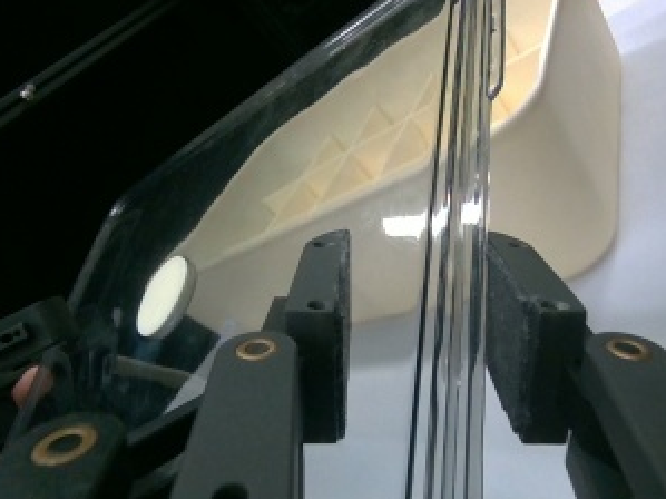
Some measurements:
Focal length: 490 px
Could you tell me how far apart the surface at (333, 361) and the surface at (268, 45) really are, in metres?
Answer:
1.479 metres.
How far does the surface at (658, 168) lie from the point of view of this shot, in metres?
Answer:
0.193 metres.
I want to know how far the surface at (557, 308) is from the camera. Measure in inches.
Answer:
2.8 inches.
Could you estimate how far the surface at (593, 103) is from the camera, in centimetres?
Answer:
19.5 centimetres.
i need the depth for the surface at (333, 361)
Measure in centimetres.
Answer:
7.5 centimetres.
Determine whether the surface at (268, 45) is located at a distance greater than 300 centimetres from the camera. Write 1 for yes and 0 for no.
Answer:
0
